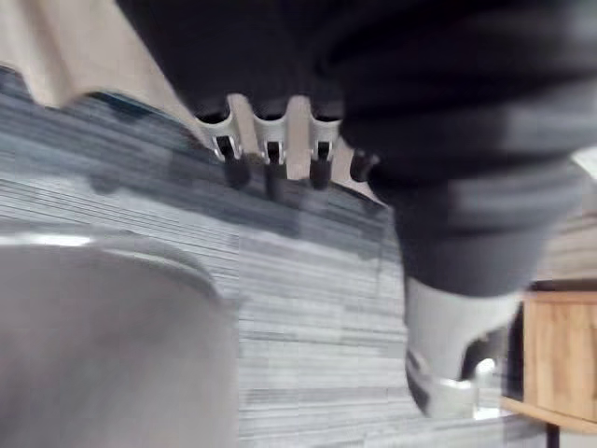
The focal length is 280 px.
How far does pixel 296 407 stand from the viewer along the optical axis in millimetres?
609

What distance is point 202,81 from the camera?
0.251ft

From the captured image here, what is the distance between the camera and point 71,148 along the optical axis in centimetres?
46.9

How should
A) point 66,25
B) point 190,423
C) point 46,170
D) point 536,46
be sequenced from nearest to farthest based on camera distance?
point 536,46, point 190,423, point 66,25, point 46,170

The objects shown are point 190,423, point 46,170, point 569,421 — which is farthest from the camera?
point 569,421

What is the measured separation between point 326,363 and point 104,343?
59.2 centimetres

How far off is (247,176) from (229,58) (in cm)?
10.3

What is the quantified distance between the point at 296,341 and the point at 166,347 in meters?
0.502

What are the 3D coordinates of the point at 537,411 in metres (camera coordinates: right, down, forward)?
(0.745, 0.570, 0.896)

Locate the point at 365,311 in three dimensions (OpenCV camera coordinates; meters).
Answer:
(0.157, 0.205, 0.737)

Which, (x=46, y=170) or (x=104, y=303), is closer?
(x=104, y=303)

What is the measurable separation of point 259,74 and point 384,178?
4.1 centimetres

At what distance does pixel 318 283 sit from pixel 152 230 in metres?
0.371

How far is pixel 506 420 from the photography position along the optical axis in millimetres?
996

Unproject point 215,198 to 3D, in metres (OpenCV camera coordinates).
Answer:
(-0.184, -0.071, 0.576)

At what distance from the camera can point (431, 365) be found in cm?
7.0

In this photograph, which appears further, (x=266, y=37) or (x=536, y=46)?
(x=266, y=37)

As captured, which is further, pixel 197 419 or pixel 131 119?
pixel 131 119

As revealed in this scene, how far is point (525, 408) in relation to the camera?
92.7 cm

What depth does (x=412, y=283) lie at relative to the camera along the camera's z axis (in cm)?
6.8

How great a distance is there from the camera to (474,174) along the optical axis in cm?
5.1

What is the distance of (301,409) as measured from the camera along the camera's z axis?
2.017ft

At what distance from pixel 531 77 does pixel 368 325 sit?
0.756 m
